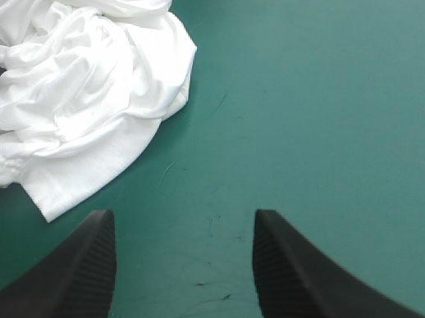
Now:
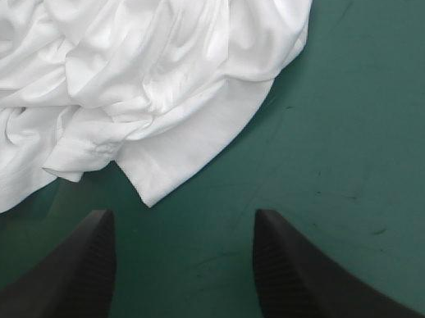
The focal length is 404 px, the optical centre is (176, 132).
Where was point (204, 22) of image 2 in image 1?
[112, 78]
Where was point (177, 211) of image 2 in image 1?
hidden
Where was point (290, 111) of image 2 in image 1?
[175, 150]
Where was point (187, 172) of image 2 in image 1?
[86, 194]
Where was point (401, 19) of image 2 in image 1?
[256, 91]
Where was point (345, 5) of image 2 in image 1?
[218, 79]
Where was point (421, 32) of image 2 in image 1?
[268, 101]
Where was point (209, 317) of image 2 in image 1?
out of view
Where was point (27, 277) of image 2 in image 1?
on the gripper
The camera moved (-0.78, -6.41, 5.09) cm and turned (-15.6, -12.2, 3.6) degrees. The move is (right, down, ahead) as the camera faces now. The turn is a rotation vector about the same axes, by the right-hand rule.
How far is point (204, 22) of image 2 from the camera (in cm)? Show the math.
Match in image 1: (112, 78)
Lens distortion: small
Corrected for the turn = (112, 78) rotated by (15.6, 12.2, -3.6) degrees = (190, -38)
Parallax in y = -38 - 22 = -60 px
Pixels from centre = -38 - 132 = -170 px
Depth = (focal length * move down - pixels from centre * move ahead) / parallax = (404 * (-6.41) - (-170) * 5.09) / (-60) = (-2589.64 - (-865.3)) / (-60) = -1724.34 / (-60) = 28.7 cm
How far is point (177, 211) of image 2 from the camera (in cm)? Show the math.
Match in image 1: hidden, so can't triangulate
Estimated depth: about 27.5 cm
